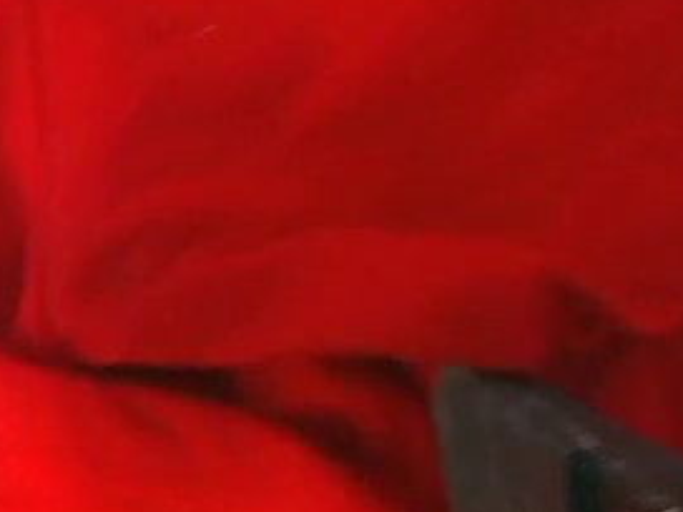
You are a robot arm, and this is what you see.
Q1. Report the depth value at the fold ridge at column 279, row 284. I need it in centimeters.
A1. 17.0 cm

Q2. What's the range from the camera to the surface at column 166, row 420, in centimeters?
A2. 18.2 cm

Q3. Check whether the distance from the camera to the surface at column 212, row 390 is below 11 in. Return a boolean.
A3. true

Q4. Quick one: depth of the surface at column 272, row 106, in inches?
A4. 6.6 in

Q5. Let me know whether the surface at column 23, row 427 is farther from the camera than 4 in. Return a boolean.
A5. true

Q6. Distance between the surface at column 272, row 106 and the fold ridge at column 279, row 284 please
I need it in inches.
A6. 1.1 in

